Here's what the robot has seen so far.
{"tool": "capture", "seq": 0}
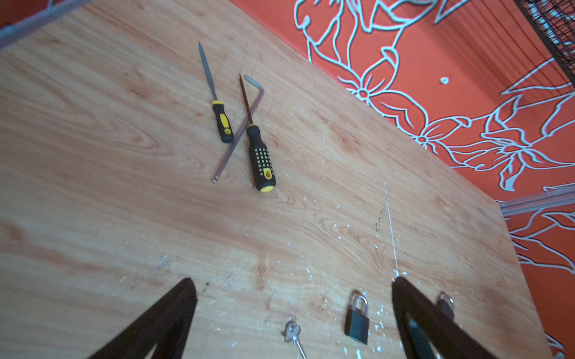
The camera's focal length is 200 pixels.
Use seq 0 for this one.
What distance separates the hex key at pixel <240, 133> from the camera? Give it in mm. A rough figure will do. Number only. 296
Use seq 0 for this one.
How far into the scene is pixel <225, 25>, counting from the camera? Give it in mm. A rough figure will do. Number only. 372
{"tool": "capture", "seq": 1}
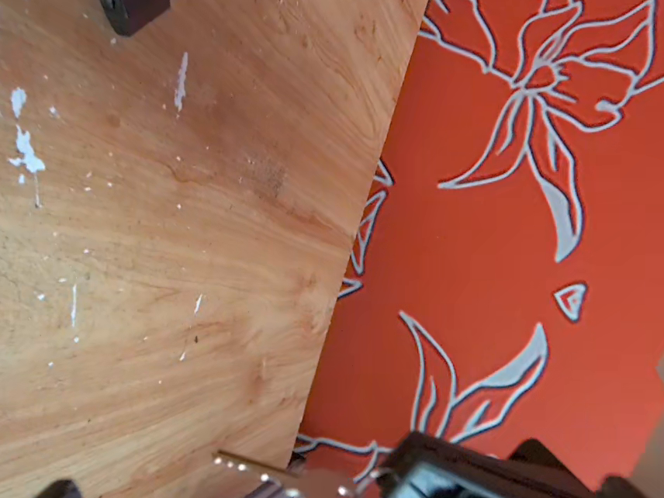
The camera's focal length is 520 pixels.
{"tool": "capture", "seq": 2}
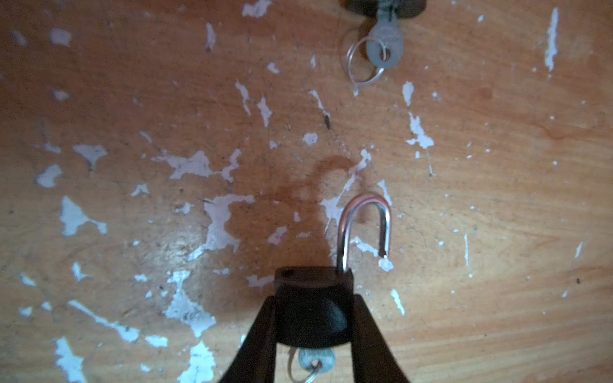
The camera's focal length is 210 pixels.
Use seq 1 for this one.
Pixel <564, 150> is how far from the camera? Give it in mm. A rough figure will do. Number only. 638
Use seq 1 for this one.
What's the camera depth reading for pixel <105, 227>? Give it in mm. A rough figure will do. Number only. 253
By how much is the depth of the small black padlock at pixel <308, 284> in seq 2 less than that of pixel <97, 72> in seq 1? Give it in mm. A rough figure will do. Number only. 139
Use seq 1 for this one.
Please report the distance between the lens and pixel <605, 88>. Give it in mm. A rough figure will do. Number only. 628
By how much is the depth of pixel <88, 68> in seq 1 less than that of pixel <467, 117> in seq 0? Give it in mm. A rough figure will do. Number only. 302
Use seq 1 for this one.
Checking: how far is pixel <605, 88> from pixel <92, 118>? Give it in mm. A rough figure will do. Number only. 612
